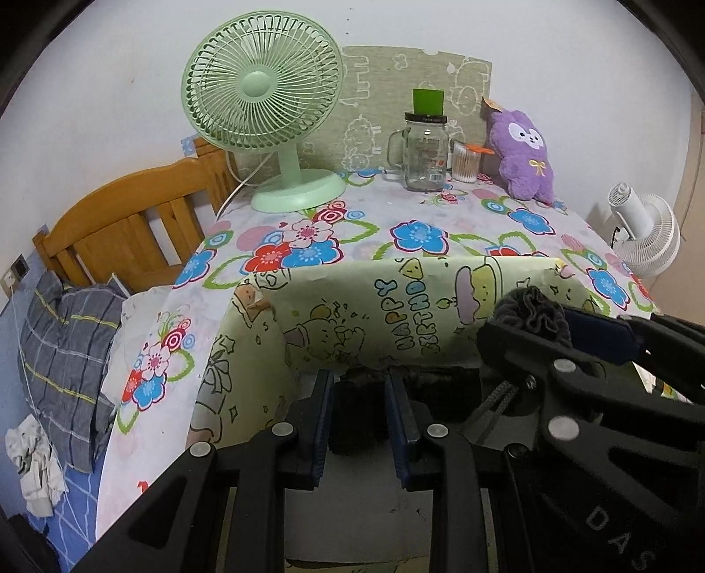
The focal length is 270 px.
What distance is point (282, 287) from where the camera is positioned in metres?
0.13

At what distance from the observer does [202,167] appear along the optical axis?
44.3 cm

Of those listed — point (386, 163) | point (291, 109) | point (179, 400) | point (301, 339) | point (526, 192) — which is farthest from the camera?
point (386, 163)

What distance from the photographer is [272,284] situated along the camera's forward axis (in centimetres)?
13.3

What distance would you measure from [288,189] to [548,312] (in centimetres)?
42.4

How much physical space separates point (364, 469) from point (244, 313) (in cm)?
11.2

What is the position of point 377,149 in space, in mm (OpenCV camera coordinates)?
(47, -332, 497)

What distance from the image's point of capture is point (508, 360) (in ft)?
0.26

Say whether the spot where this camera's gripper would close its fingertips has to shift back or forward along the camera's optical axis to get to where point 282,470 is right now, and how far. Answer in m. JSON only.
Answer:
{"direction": "back", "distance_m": 0.065}

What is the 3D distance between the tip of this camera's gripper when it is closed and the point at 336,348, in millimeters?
36

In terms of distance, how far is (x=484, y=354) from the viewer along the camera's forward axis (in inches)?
3.91

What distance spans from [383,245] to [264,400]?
0.784 ft

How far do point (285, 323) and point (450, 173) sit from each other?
0.52 metres

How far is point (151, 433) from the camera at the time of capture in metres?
0.16

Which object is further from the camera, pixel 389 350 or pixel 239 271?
pixel 239 271

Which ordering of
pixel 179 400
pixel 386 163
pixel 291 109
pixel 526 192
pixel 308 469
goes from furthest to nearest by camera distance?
pixel 386 163 → pixel 526 192 → pixel 291 109 → pixel 179 400 → pixel 308 469

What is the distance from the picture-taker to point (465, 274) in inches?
5.29

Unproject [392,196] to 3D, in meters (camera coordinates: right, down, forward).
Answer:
(0.062, -0.184, 0.417)

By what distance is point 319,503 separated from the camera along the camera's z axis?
0.419 ft

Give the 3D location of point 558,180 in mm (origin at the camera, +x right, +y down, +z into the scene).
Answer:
(550, -346, 519)

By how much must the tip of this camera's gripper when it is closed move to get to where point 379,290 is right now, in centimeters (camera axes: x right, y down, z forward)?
(1.2, -4.4, 0.7)

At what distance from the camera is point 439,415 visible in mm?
142

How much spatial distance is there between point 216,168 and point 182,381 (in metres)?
0.45

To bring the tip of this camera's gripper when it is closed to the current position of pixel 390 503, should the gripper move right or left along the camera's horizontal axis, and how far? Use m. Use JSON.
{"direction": "right", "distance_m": 0.020}

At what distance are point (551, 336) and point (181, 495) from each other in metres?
0.14

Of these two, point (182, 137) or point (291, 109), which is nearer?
point (291, 109)

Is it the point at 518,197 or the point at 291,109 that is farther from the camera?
the point at 518,197
